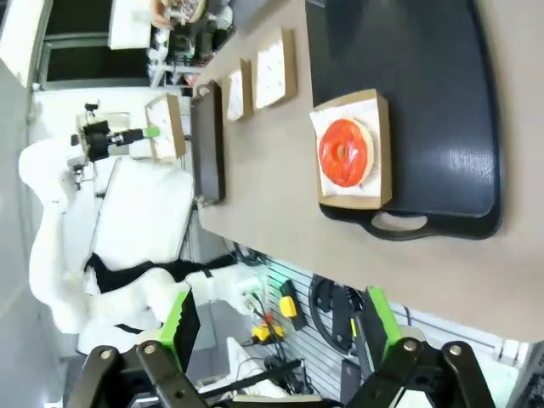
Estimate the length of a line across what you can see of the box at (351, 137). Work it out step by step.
Physical span ≈ 15.3 cm
Edges: (348, 94), (356, 208)
Span in the image = √((356 − 348)² + (208 − 94)²) = 114 px
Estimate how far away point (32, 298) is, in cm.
289.2
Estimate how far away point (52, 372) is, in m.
2.87
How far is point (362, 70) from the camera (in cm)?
39.4
